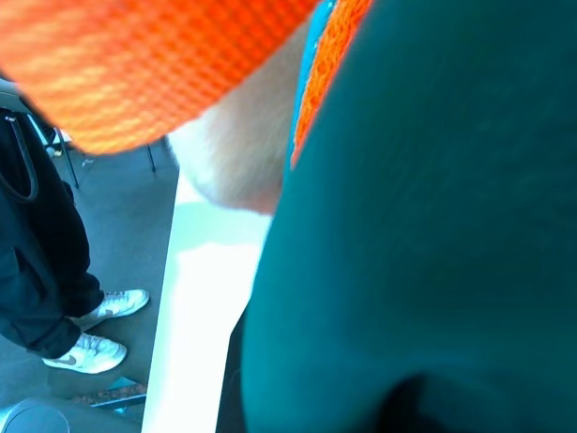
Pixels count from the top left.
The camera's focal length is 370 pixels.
Find the distance between the spot at pixel (171, 273) and the spot at pixel (196, 20). Report lengths in centimetres.
29.9
What's the depth to the spot at pixel (196, 20), in centimetres?
6.5
is the spot at pixel (513, 208) further away than 2 cm from cam
(yes/no)
yes
Of the spot at pixel (299, 324) and the spot at pixel (171, 273), which lies nearer to the camera?
spot at pixel (299, 324)
